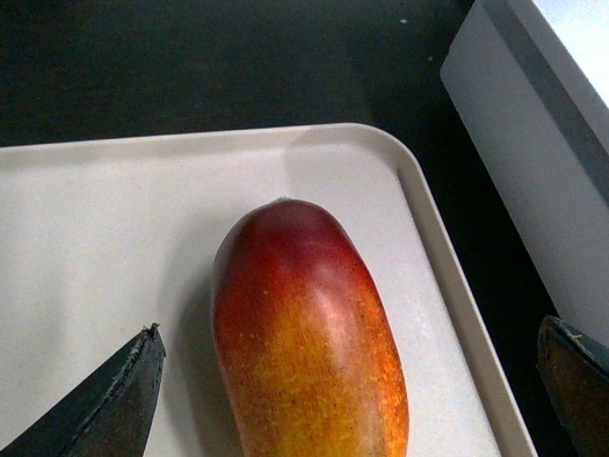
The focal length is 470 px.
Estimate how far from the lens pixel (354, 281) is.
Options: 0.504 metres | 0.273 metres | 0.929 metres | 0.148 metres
0.148 metres
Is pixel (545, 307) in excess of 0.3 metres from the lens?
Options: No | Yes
No
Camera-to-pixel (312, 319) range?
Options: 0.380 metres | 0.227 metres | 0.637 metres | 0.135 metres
0.135 metres
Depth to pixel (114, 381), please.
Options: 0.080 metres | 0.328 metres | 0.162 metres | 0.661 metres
0.080 metres
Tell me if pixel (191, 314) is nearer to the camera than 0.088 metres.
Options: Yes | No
No
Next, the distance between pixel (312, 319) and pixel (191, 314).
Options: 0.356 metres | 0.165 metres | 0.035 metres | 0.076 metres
0.076 metres
